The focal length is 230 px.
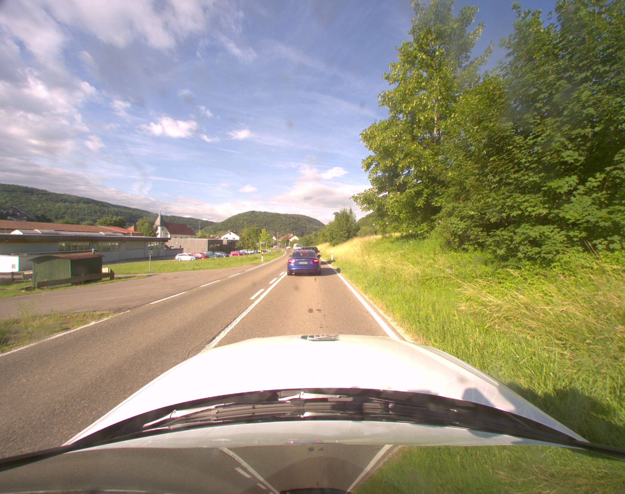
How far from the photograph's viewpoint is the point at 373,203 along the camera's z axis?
15.2 meters

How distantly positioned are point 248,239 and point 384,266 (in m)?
41.8

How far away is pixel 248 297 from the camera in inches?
279

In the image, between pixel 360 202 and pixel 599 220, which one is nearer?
pixel 599 220

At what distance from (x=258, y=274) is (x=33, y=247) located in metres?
43.8

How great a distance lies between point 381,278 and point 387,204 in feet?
27.9

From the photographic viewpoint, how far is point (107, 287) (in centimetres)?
1144

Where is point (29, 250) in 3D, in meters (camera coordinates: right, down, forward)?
(-41.81, 0.77, 34.06)

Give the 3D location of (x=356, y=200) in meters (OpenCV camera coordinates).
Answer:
(2.76, -3.11, 16.33)

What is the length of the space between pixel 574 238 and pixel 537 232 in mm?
2289

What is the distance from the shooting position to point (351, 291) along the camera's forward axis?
792 cm

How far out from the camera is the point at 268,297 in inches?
278

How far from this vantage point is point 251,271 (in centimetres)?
1476

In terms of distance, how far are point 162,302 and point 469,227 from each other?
10481mm

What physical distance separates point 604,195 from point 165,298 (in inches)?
492

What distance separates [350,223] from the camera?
4622 cm

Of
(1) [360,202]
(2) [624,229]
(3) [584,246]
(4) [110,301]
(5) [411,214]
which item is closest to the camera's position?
(2) [624,229]

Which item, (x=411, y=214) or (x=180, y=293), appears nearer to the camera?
(x=180, y=293)

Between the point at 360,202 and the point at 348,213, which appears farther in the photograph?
the point at 348,213

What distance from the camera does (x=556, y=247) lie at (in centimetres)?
574

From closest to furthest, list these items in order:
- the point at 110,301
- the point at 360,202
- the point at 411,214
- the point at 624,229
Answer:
the point at 624,229, the point at 110,301, the point at 411,214, the point at 360,202

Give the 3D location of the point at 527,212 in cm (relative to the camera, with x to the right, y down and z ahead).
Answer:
(567, -89, 628)

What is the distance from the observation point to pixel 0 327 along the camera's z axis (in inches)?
181
